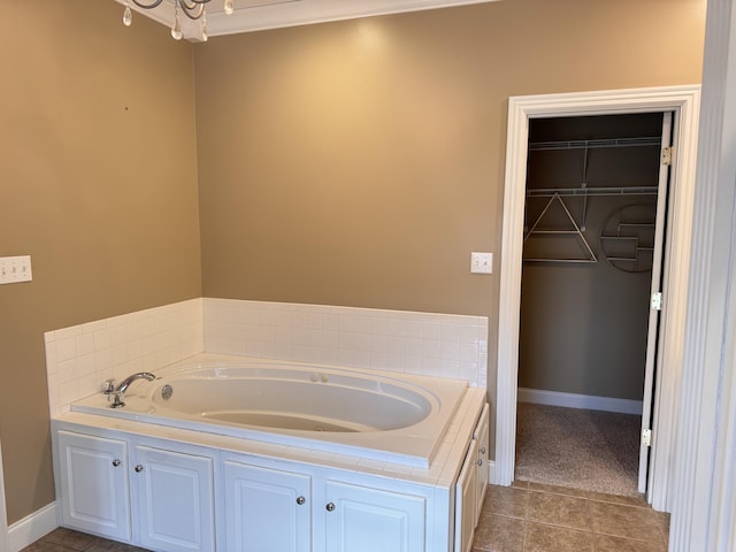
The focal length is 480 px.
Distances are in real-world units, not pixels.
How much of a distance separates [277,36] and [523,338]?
2.97 m

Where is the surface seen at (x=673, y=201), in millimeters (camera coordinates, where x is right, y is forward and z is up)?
(1538, 2424, 374)

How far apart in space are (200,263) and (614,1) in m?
2.85

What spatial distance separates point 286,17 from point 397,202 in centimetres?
130

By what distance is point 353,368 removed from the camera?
3000 mm

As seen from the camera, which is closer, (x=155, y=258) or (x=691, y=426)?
(x=691, y=426)

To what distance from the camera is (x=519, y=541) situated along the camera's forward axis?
2.28m

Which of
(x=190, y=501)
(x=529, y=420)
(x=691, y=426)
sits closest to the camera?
(x=691, y=426)

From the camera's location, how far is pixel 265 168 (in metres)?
3.10

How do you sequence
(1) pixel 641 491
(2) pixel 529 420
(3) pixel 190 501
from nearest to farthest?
1. (3) pixel 190 501
2. (1) pixel 641 491
3. (2) pixel 529 420

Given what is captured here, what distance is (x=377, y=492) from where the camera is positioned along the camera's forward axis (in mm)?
1816

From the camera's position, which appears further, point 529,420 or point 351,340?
point 529,420

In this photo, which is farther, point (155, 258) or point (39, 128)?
point (155, 258)

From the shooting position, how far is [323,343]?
3076mm

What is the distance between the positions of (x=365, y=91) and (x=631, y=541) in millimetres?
2725

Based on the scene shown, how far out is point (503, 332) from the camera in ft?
8.93

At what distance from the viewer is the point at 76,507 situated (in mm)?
2324

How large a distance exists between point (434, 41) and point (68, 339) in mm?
2484

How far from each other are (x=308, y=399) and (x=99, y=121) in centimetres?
193

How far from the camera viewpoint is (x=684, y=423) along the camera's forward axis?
757 mm

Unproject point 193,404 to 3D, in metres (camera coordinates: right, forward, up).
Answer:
(-1.07, 2.96, -0.79)

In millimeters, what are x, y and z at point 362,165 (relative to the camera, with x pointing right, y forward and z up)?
(-31, 2896, 668)

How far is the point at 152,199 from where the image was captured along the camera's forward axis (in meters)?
2.89
